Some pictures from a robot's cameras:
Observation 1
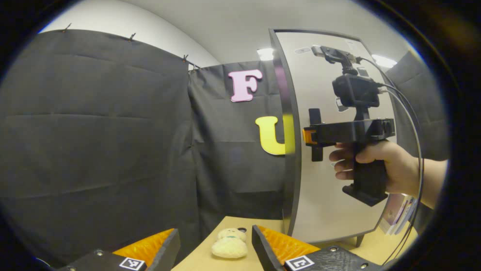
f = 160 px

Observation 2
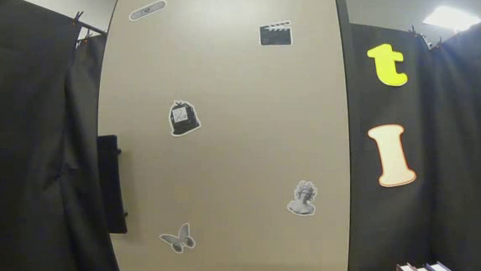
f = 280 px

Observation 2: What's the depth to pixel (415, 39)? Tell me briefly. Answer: In camera coordinates, pixel (415, 39) has a depth of 132.3cm.
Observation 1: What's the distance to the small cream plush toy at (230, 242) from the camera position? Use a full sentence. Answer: From where the picture was taken, the small cream plush toy at (230, 242) is about 46.3cm away.
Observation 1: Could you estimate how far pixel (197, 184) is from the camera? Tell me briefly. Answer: The camera is separated from pixel (197, 184) by 106.6cm.
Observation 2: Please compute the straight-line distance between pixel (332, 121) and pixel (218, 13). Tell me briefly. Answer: distance from pixel (332, 121) to pixel (218, 13) is roughly 25.0cm
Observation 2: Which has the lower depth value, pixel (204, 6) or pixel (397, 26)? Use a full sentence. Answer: Between pixel (204, 6) and pixel (397, 26), the one more in the foreground is pixel (204, 6).
